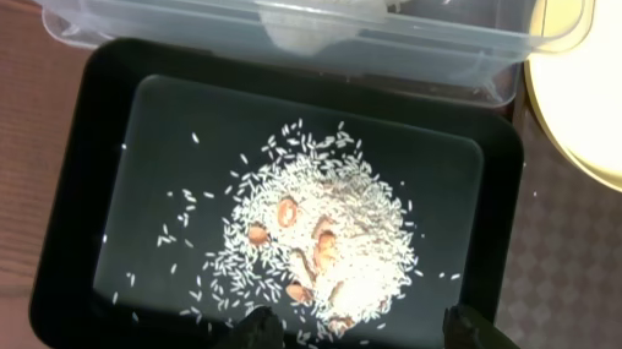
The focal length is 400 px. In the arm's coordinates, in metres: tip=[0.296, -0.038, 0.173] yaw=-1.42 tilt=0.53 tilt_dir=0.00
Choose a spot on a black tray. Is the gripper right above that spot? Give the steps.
Black tray: pixel (161, 92)
Where the gripper would land: (333, 251)
Offset right in the picture: about -0.118 m
Offset up in the picture: about 0.107 m
Picture right, in the arm's axes = (cos(yaw), sin(yaw)) = (cos(-1.42), sin(-1.42)) = (0.150, -0.989)
Picture up, in the arm's axes = (-sin(yaw), cos(yaw)) = (0.989, 0.150)
Move = offset right * picture right + offset up * picture up = -0.118 * (0.150, -0.989) + 0.107 * (0.989, 0.150) = (0.088, 0.133) m
Goal = tip + move = (0.296, -0.038) + (0.088, 0.133) = (0.384, 0.095) m
Distance to move = sqrt(0.088^2 + 0.133^2) = 0.159 m
Lined up (within 0.02 m)? 0.159 >= 0.02, so no
